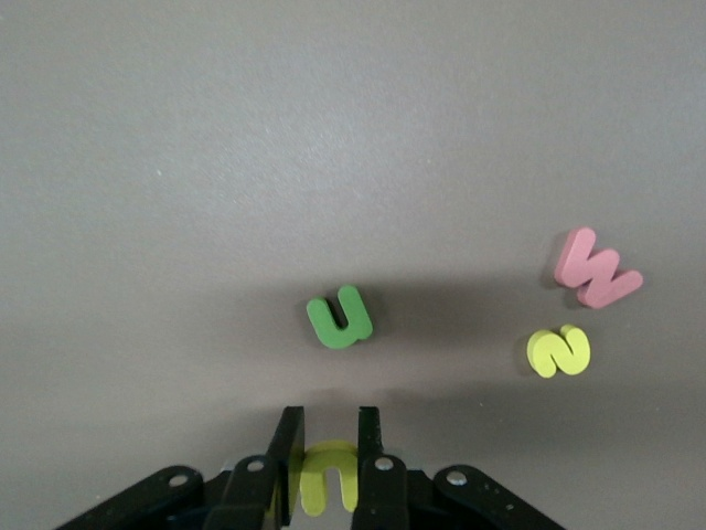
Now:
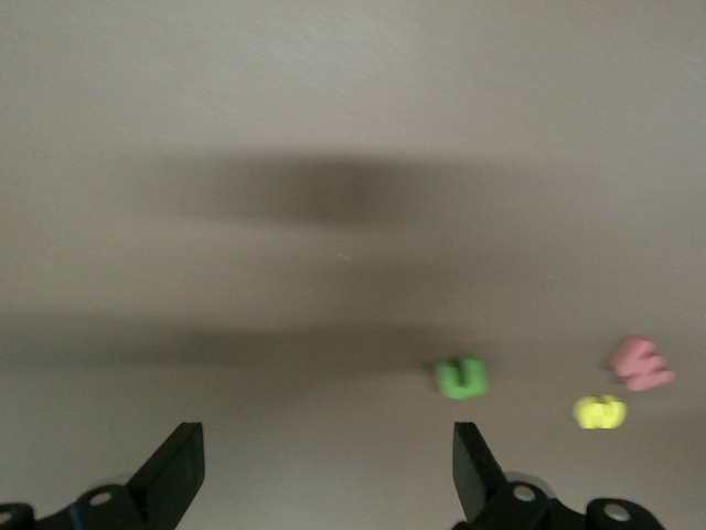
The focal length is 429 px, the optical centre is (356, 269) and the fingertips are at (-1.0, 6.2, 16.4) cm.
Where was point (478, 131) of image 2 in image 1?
out of view
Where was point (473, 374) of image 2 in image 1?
[350, 307]
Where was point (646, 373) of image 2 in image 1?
[603, 279]
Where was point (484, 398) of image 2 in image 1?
[384, 346]
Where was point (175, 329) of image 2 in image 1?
out of view
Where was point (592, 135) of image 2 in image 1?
out of view
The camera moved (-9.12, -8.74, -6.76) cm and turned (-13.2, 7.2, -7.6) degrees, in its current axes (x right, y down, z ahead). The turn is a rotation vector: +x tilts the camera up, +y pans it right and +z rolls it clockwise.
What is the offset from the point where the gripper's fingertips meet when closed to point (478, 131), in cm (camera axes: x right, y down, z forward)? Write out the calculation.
Match in image 1: out of view, so can't triangulate
Depth by eye ≈ 20.6 cm
Right of the camera = (x − centre x) × depth / focal length = (478 − 356) × 20.6 / 429 = 5.9 cm
Down from the camera = (y − centre y) × depth / focal length = (131 − 269) × 20.6 / 429 = -6.6 cm
From the fingertips = (right, down, depth) − fingertips = (5.9, -6.6, 20.6) − (-1.0, 6.2, 16.4) = (6.9, -12.8, 4.2) cm
Between the fingers? no
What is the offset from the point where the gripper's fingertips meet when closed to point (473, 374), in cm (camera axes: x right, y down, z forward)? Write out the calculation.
Match in image 1: (350, 307)
Lens distortion: small
With the camera's turn undone = (350, 307) rotated by (13.2, -7.2, 7.6) degrees = (297, 203)
Shift in x = 297 − 473 = -176 px
Pixels from centre = 297 − 356 = -59 px
Depth = (focal length × move right − pixels from centre × move ahead) / shift = (429 × (-9.12) − (-59) × (-6.76)) / (-176) = (-3912.48 − 398.84) / (-176) = -4311.32 / (-176) = 24.5 cm
Right of the camera = (x − centre x) × depth / focal length = (473 − 356) × 24.5 / 429 = 6.7 cm
Down from the camera = (y − centre y) × depth / focal length = (374 − 269) × 24.5 / 429 = 6.0 cm
From the fingertips = (right, down, depth) − fingertips = (6.7, 6.0, 24.5) − (-1.0, 6.2, 16.4) = (7.7, -0.2, 8.1) cm
Between the fingers? no
